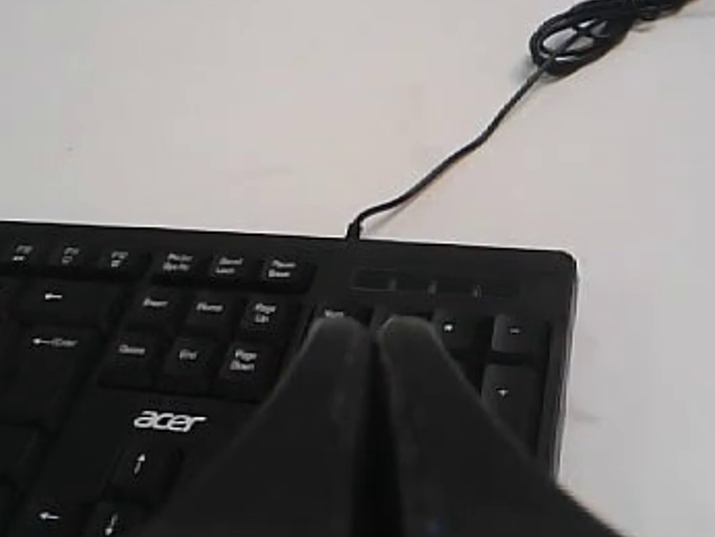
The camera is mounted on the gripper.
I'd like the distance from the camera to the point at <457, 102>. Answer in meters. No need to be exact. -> 0.44
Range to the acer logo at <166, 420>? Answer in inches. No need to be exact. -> 12
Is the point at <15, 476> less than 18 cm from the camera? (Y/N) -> N
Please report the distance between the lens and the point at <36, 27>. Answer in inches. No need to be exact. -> 22
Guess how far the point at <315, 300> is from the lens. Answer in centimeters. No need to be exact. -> 34
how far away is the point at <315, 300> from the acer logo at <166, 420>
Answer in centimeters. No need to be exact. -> 6
